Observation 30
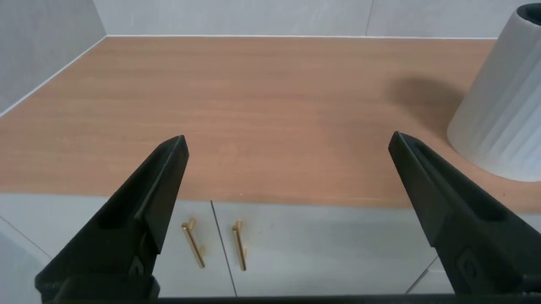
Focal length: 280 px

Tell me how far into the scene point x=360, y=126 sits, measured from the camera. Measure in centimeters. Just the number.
49.0
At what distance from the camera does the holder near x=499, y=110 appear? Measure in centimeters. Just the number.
35.2
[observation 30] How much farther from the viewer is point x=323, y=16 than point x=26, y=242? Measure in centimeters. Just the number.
22.8
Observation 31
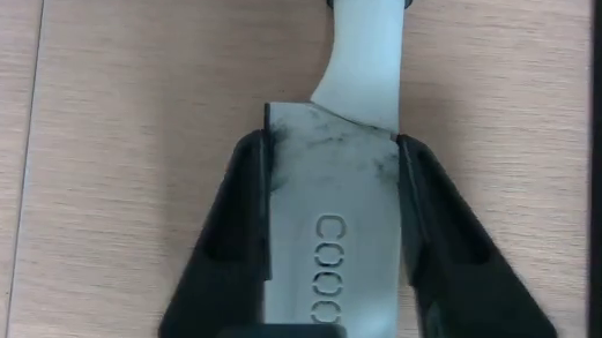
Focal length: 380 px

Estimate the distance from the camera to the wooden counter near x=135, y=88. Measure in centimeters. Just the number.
12.2
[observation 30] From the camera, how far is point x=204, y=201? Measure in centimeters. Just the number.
37.8
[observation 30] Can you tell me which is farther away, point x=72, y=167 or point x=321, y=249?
point x=321, y=249
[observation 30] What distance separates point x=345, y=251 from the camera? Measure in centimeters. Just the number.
49.0
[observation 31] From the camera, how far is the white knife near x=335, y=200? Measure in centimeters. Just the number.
11.8
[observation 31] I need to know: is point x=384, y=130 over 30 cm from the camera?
no
